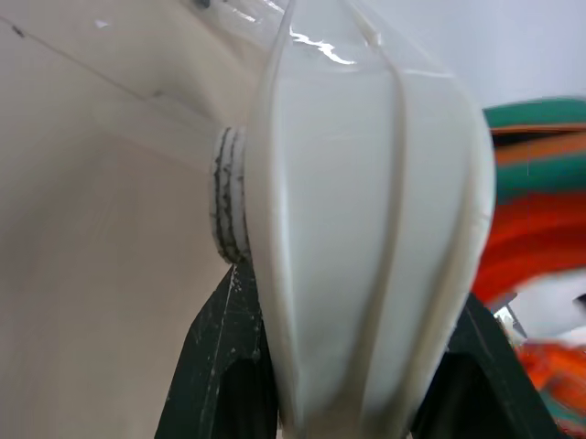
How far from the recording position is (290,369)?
5.8cm

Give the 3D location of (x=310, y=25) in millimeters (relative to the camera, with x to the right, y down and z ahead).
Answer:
(4, -44, 80)

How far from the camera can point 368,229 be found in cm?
5.5

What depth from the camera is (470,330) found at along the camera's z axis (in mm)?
62

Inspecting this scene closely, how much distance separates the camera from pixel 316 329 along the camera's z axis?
5.5 centimetres

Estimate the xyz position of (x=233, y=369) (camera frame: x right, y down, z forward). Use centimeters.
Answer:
(-0.9, 2.4, 5.8)

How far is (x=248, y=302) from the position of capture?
0.221ft

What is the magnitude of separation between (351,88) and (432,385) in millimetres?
53

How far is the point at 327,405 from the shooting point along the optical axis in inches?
2.33

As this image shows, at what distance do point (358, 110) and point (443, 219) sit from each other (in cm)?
2.3

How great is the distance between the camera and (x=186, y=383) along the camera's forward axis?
0.06 metres

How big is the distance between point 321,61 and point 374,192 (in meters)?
0.03

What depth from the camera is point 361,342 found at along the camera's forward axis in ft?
0.18

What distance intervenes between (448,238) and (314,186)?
22 mm

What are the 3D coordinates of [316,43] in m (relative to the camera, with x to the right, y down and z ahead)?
(0.005, -0.037, 0.074)

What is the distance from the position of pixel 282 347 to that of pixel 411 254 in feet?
0.08

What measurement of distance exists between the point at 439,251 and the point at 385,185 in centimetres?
1.3

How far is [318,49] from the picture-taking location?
0.236 feet
